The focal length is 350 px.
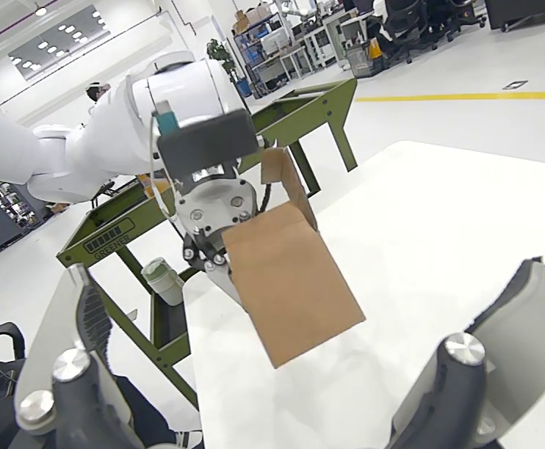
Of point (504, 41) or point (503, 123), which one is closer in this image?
point (503, 123)

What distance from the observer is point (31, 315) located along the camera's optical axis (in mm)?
2407

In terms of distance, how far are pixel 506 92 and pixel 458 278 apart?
103.53 inches

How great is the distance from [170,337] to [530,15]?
4.20 metres

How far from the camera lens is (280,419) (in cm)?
37.8

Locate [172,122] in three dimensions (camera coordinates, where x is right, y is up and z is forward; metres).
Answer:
(-0.070, 0.069, 0.247)

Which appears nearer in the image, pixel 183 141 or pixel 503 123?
pixel 183 141

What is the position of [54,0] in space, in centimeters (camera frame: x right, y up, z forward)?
(-348.5, 357.3, 566.9)

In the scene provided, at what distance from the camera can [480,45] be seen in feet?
11.80

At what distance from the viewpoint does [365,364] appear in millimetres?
382

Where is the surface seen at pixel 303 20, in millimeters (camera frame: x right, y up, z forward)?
(414, 2899, 5117)

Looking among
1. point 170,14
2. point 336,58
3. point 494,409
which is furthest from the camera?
point 170,14

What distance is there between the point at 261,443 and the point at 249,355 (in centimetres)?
13.4

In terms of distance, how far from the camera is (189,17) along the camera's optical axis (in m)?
5.92

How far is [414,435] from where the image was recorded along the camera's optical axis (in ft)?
0.21

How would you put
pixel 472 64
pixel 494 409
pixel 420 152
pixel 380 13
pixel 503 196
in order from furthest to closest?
1. pixel 380 13
2. pixel 472 64
3. pixel 420 152
4. pixel 503 196
5. pixel 494 409

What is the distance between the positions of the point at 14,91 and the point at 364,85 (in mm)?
5494

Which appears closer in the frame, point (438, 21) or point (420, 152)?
point (420, 152)

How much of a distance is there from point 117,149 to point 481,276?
46.7 centimetres

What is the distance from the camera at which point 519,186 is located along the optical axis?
1.592ft

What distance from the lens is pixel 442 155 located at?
66.4 cm

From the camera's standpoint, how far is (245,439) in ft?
1.25

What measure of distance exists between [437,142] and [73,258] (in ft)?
7.19
